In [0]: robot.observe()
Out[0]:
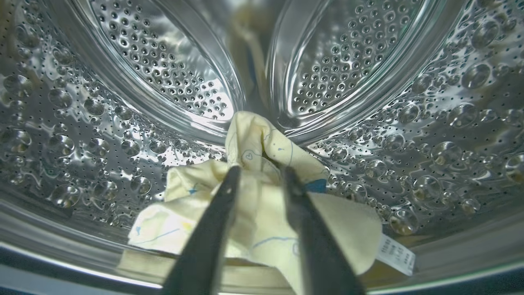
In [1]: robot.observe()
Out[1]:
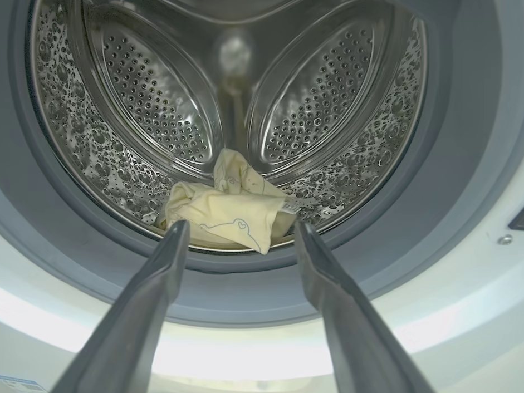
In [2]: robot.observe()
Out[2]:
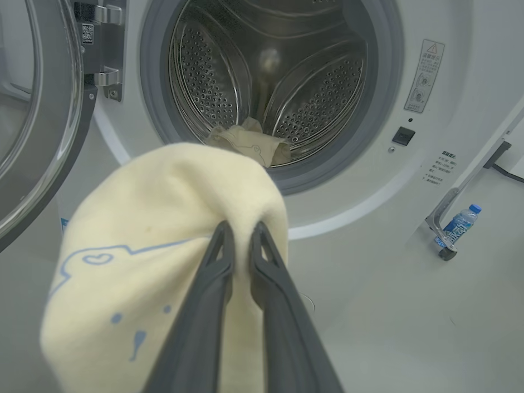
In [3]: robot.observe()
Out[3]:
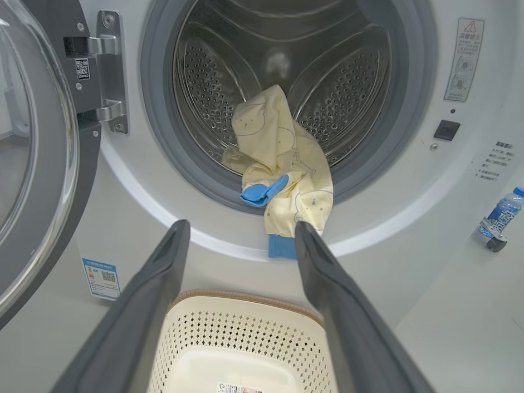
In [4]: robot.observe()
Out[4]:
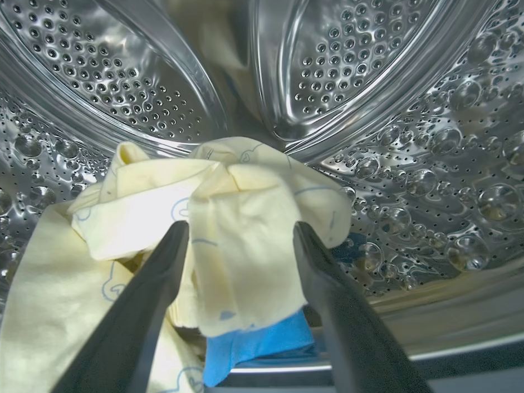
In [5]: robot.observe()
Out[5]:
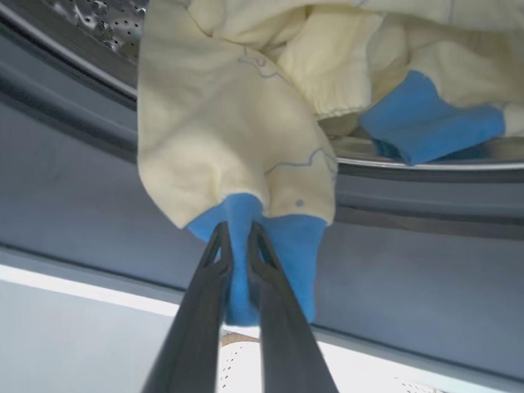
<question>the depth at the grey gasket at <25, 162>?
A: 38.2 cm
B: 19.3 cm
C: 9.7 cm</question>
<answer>C: 9.7 cm</answer>
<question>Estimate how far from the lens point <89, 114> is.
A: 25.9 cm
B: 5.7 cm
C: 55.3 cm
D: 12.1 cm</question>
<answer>D: 12.1 cm</answer>
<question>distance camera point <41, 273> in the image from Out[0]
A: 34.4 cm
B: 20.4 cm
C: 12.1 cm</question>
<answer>C: 12.1 cm</answer>
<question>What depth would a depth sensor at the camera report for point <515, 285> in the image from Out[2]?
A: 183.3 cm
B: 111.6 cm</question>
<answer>B: 111.6 cm</answer>
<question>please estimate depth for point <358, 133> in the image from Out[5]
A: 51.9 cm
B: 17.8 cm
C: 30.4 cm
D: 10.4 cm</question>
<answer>B: 17.8 cm</answer>
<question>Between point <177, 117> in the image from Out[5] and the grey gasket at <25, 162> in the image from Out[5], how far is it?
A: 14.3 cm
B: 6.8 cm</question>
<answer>B: 6.8 cm</answer>
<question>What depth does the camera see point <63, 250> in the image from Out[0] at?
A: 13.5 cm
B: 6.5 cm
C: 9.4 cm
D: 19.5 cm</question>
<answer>A: 13.5 cm</answer>
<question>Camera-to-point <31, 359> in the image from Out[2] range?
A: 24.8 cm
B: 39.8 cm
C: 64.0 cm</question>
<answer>B: 39.8 cm</answer>
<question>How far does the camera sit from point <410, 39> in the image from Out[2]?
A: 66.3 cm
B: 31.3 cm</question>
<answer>B: 31.3 cm</answer>
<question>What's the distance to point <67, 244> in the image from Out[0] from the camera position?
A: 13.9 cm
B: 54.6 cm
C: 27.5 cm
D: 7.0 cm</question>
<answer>A: 13.9 cm</answer>
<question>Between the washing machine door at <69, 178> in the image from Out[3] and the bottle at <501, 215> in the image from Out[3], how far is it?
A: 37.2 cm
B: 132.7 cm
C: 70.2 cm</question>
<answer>B: 132.7 cm</answer>
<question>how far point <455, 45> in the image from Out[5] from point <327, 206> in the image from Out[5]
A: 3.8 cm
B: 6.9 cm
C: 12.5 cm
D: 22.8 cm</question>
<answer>C: 12.5 cm</answer>
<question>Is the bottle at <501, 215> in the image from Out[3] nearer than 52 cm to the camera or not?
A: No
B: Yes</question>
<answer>A: No</answer>
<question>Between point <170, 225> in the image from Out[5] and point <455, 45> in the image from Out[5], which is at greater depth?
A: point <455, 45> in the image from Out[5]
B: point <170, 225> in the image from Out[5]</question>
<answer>A: point <455, 45> in the image from Out[5]</answer>
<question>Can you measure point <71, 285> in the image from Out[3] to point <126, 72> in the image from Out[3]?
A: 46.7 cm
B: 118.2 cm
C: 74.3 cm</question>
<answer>A: 46.7 cm</answer>
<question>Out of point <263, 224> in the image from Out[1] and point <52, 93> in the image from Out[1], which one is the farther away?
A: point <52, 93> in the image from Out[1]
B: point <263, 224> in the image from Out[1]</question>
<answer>B: point <263, 224> in the image from Out[1]</answer>
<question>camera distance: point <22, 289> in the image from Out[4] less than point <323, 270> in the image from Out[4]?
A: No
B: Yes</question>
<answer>A: No</answer>
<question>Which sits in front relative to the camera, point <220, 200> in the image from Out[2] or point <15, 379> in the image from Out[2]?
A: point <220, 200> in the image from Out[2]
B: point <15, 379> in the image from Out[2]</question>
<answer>A: point <220, 200> in the image from Out[2]</answer>
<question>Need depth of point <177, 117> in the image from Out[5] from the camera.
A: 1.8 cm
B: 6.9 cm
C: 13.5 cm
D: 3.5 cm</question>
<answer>C: 13.5 cm</answer>
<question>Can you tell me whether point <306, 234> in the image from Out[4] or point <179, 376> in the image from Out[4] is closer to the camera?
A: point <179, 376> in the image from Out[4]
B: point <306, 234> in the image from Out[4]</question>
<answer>B: point <306, 234> in the image from Out[4]</answer>
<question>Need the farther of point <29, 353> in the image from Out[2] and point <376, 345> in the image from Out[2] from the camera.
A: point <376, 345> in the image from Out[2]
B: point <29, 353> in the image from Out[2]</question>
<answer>A: point <376, 345> in the image from Out[2]</answer>
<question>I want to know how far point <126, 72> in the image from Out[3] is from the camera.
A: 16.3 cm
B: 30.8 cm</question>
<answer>B: 30.8 cm</answer>
